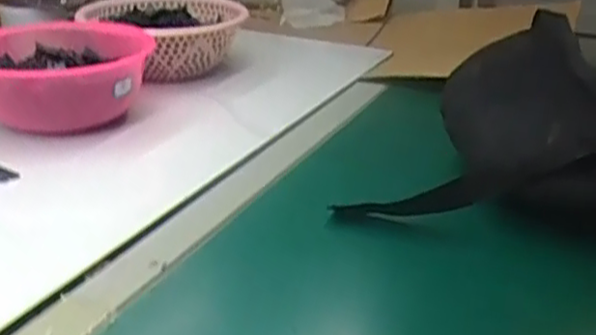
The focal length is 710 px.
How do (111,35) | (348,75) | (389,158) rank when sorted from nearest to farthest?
(389,158) < (111,35) < (348,75)

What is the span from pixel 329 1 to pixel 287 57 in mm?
120

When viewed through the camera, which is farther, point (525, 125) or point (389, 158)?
point (389, 158)

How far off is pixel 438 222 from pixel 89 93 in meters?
0.343

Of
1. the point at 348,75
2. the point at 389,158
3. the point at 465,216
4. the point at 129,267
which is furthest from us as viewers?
the point at 348,75

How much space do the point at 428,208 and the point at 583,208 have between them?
4.38 inches

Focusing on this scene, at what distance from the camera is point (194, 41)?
0.803 m

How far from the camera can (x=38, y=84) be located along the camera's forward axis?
63.2 cm

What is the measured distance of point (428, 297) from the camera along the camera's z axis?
58.3cm

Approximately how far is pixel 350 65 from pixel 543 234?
57.5 cm

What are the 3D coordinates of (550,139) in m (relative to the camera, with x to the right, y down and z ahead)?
(0.196, -0.022, 0.555)

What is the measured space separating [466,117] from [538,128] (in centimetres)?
5.9

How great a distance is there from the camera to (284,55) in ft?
3.636

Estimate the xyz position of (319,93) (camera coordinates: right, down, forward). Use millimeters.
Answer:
(34, -120, 1155)

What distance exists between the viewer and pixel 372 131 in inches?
26.12

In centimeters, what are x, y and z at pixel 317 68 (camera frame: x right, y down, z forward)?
(3.0, -15.3, 110.0)

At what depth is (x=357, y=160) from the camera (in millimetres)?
647

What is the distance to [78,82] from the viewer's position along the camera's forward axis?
64.9 centimetres

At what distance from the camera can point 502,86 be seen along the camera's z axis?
0.545 metres

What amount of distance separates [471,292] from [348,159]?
162 millimetres

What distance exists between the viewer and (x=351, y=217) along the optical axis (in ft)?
1.819

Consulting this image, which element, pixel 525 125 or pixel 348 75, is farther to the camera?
pixel 348 75

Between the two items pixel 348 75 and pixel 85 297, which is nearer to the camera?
pixel 85 297
